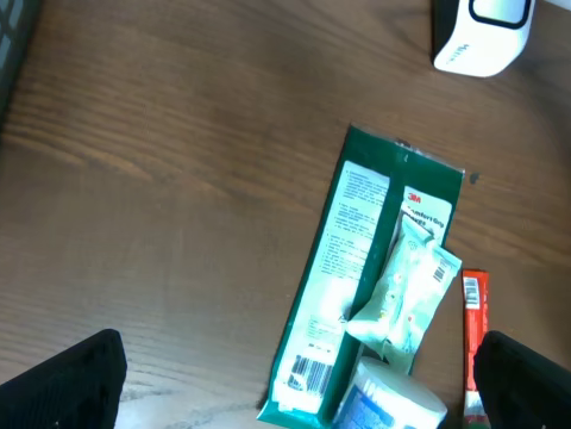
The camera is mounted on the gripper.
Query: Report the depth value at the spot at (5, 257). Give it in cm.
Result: The spot at (5, 257) sits about 33.4 centimetres away.
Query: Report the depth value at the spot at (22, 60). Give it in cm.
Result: The spot at (22, 60) sits about 35.7 centimetres away.
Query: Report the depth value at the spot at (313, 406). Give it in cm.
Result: The spot at (313, 406) sits about 35.6 centimetres away.
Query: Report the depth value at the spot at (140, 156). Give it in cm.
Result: The spot at (140, 156) sits about 36.8 centimetres away.
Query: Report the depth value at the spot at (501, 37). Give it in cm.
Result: The spot at (501, 37) sits about 40.0 centimetres away.
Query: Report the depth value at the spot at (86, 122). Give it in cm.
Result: The spot at (86, 122) sits about 36.3 centimetres away.
